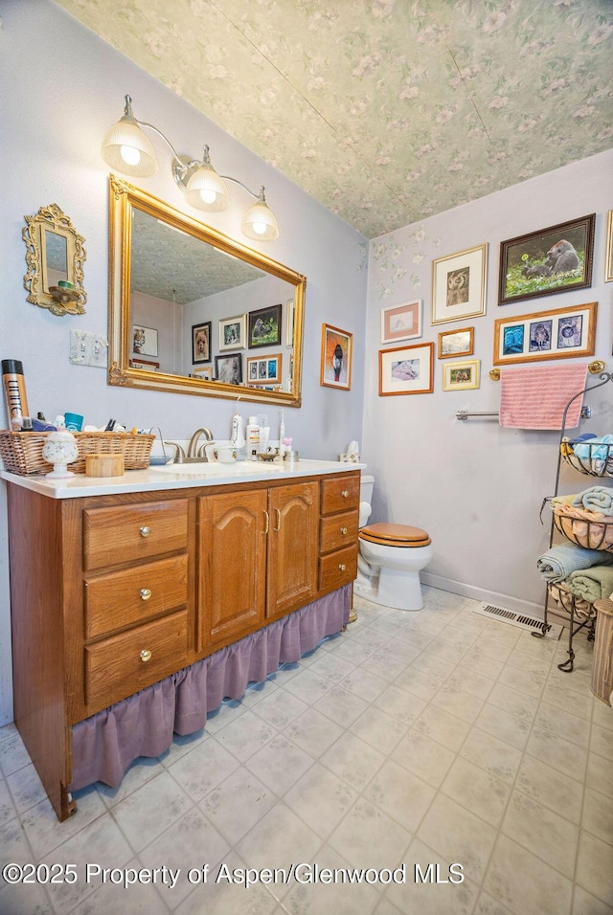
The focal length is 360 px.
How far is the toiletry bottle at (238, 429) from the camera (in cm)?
182.4
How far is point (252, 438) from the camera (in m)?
1.890
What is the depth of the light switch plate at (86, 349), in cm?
133.3
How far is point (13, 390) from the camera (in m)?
1.132
